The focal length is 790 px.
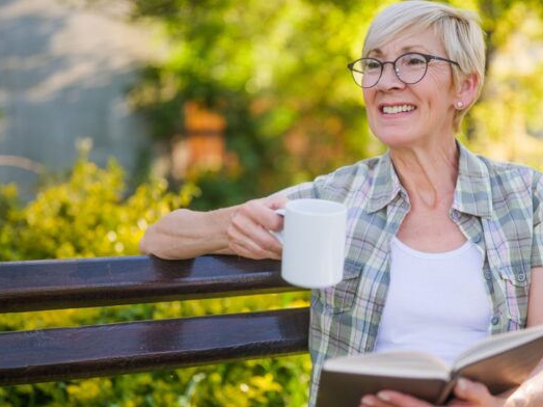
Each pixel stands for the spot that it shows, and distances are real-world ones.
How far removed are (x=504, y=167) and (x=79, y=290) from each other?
123 cm

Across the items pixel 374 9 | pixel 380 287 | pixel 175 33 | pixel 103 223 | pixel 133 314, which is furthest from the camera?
pixel 175 33

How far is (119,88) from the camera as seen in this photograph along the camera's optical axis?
11.4m

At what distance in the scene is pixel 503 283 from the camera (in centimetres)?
205

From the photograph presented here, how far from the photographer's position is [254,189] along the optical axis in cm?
1121

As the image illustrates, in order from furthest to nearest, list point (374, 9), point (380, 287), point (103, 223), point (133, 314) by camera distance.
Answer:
1. point (374, 9)
2. point (103, 223)
3. point (133, 314)
4. point (380, 287)

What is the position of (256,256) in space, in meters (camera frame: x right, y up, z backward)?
(-0.04, -0.15, -2.15)

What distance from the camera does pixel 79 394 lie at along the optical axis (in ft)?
9.08

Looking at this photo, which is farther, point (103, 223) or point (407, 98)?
point (103, 223)

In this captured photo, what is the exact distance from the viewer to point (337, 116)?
10721 millimetres

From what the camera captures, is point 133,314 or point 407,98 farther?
point 133,314

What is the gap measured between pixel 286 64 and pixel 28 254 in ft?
24.7

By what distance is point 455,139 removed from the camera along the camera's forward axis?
90.8 inches

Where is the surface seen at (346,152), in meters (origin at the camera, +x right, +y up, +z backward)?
(1.05, 0.72, -10.97)

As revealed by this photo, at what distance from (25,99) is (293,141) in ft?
12.2

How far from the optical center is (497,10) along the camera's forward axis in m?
5.22

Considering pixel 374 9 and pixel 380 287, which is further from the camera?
pixel 374 9

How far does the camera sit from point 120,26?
1144cm

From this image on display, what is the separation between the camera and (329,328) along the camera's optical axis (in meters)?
2.15

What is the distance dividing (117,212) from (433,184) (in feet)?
6.23

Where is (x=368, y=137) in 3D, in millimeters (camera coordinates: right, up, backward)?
(1215, 831, -9832)

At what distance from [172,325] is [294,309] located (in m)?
0.36

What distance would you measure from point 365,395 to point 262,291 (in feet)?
2.17
